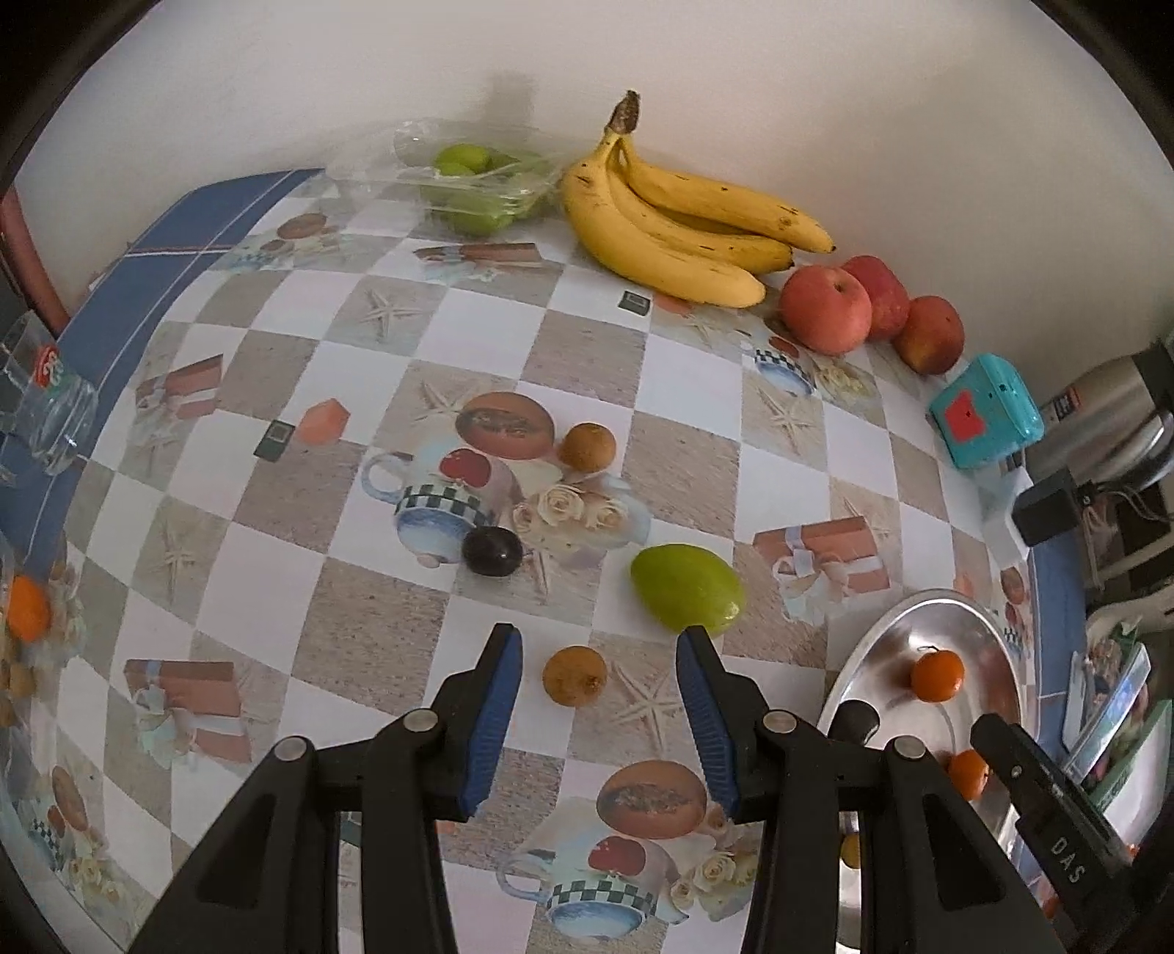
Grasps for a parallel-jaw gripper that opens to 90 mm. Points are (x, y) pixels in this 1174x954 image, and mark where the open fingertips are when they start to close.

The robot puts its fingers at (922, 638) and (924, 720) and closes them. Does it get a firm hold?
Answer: Yes

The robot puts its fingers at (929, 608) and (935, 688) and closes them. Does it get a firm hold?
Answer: No

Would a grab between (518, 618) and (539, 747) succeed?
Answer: No

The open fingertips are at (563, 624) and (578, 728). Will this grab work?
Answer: Yes

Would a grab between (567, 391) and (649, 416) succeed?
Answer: No

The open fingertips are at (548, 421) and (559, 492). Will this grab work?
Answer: No

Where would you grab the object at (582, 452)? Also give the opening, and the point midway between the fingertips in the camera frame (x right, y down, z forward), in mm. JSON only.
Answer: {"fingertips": [[542, 440], [630, 470]], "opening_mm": 48, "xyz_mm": [-4, -31, 229]}

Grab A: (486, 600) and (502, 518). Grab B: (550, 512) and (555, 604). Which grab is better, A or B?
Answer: A

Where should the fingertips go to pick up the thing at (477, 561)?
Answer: [[487, 602], [497, 516]]

